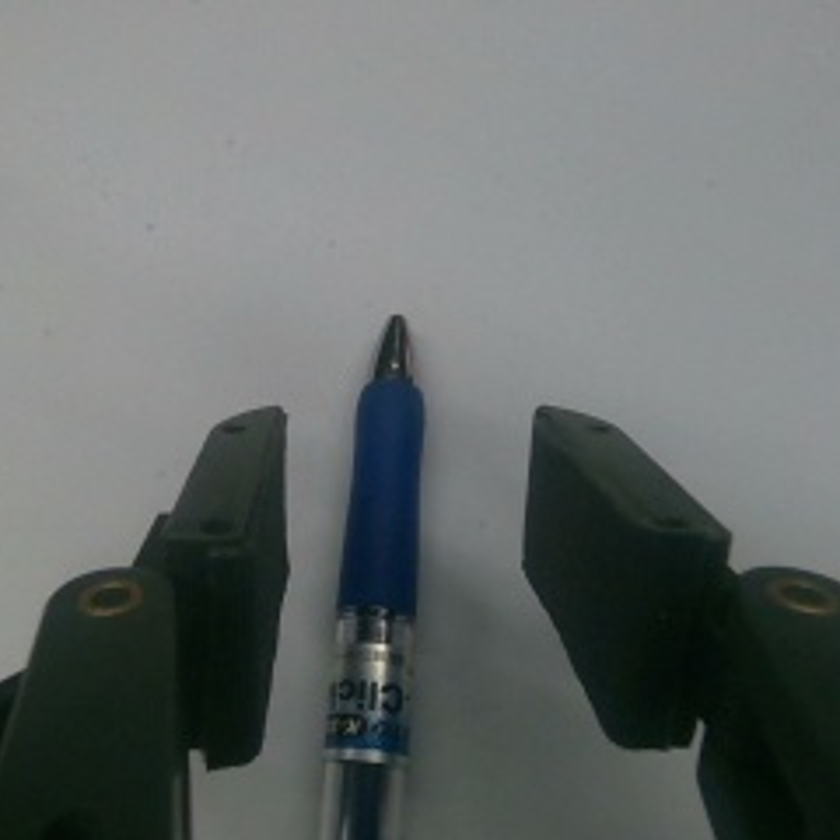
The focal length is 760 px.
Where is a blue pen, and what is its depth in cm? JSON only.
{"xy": [369, 708], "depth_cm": 10.4}
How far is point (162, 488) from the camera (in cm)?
12.9
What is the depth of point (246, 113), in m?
0.176
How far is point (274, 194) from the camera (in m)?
0.163
